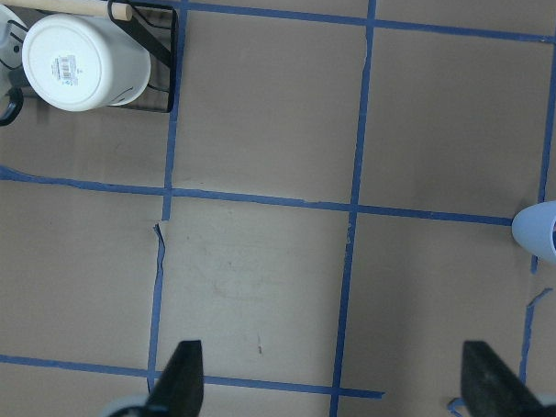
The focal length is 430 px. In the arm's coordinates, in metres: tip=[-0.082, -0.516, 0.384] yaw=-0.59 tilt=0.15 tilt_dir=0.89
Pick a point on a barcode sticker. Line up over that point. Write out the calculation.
Barcode sticker: pixel (64, 68)
Where the gripper would land: (304, 252)
Offset right in the picture ≈ -0.223 m
Offset up in the picture ≈ 0.189 m
Picture right, in the arm's axes = (cos(yaw), sin(yaw)) = (cos(-0.59), sin(-0.59)) = (0.831, -0.556)
Picture up, in the arm's axes = (-sin(yaw), cos(yaw)) = (0.556, 0.831)
Move = offset right * picture right + offset up * picture up = -0.223 * (0.831, -0.556) + 0.189 * (0.556, 0.831) = (-0.080, 0.281) m
Target = tip + move = (-0.082, -0.516) + (-0.080, 0.281) = (-0.162, -0.235) m
Length of the move = sqrt((-0.080)^2 + 0.281^2) = 0.292 m
Lined up before the move (within 0.02 m)? 0.292 >= 0.02, so no
